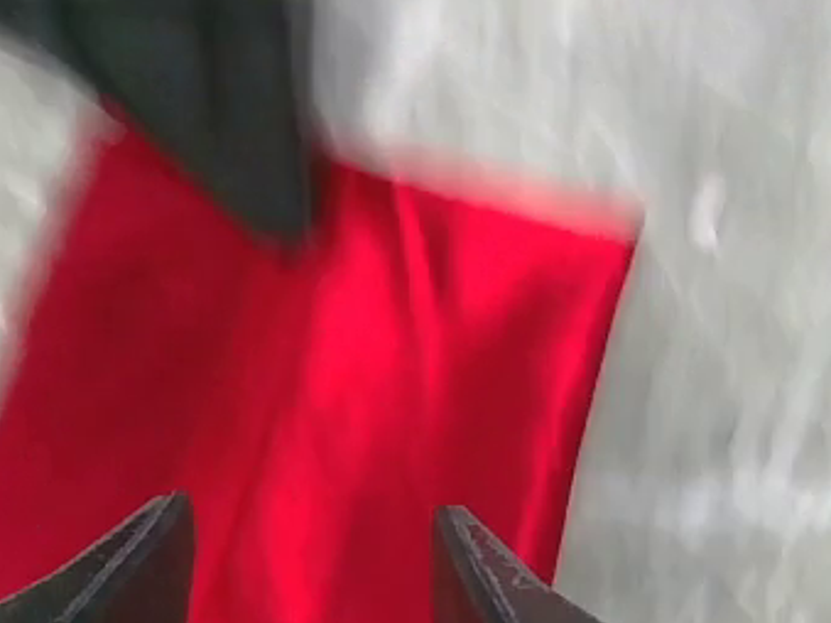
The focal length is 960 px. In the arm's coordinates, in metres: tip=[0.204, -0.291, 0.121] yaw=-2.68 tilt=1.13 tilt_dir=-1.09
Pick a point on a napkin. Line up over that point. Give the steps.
Napkin: at (302, 383)
Spot straight below the gripper: (344, 583)
Offset right in the image ≈ -0.013 m
Offset up in the image ≈ 0.055 m
Image right, in the arm's axes = (cos(yaw), sin(yaw)) = (cos(-2.68), sin(-2.68)) = (-0.895, -0.445)
Image up, in the arm's axes = (-sin(yaw), cos(yaw)) = (0.445, -0.895)
Move = offset right × image right + offset up × image up = -0.013 × (-0.895, -0.445) + 0.055 × (0.445, -0.895) = (0.036, -0.043) m
Goal = tip + move = (0.204, -0.291) + (0.036, -0.043) = (0.240, -0.334) m
Length of the move = √(0.036² + (-0.043)²) = 0.056 m
Lined up already (within 0.02 m)? 0.056 ≥ 0.02, so no
